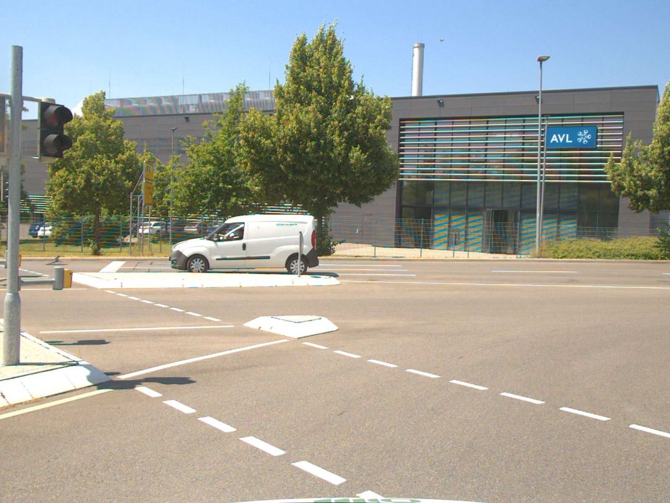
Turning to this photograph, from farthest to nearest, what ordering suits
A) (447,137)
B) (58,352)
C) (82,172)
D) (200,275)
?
(447,137) → (82,172) → (200,275) → (58,352)

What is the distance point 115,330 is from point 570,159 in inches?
1775

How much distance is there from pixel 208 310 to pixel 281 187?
57.6 ft

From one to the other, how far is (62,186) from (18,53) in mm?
25665

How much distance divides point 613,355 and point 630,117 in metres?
42.3

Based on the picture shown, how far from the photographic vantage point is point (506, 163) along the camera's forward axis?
51454mm

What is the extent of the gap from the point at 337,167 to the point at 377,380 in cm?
2184

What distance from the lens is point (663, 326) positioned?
505 inches

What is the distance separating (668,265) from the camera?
26.4 meters

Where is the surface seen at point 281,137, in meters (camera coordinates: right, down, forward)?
(-2.28, -4.62, 28.77)

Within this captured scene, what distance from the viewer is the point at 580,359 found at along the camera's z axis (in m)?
9.43

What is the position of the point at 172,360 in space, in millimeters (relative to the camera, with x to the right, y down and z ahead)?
(-2038, 1305, 8471)

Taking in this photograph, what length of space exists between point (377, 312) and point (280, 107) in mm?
19487

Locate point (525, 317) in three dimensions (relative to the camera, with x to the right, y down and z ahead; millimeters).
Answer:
(3778, 1256, 13450)

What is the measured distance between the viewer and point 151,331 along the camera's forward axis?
1080 centimetres

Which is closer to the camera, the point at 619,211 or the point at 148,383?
the point at 148,383

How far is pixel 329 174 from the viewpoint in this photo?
28969mm

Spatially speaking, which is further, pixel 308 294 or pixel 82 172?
pixel 82 172

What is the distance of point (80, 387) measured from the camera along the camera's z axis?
6.81 meters

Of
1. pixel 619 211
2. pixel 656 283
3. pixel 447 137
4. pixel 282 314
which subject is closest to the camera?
pixel 282 314

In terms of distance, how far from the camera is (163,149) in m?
70.5

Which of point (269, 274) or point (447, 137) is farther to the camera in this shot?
point (447, 137)

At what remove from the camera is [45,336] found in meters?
10.00
